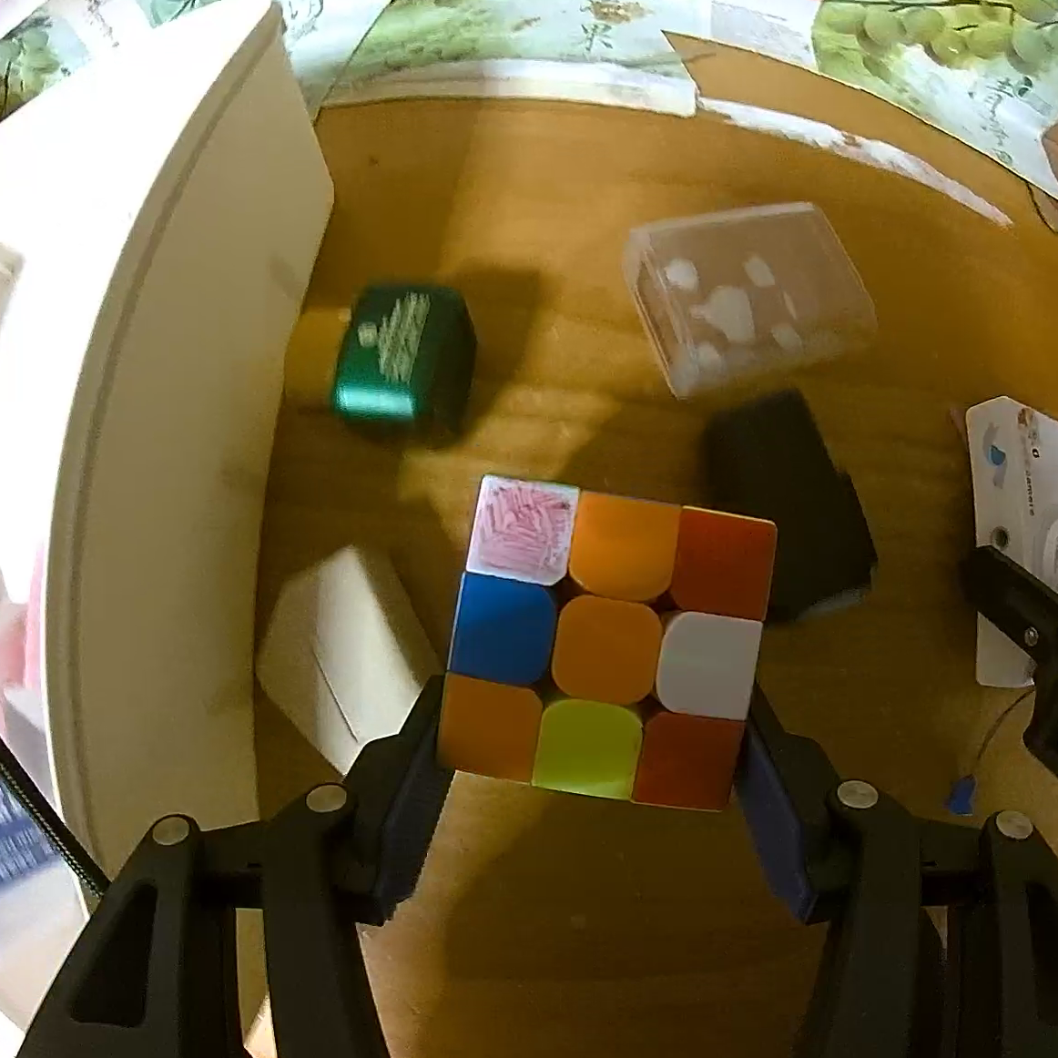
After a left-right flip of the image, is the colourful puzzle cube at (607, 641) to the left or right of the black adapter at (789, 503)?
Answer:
Right.
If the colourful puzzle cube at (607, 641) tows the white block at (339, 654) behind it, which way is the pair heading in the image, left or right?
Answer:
Right.
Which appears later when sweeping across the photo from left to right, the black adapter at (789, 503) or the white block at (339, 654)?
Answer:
The black adapter.
